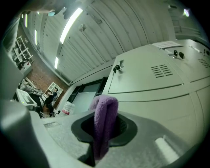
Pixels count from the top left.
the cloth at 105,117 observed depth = 65 mm
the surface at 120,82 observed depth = 199 mm
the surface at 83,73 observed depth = 2584 mm
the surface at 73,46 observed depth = 1464 mm
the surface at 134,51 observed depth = 334 mm
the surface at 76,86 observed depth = 3512 mm
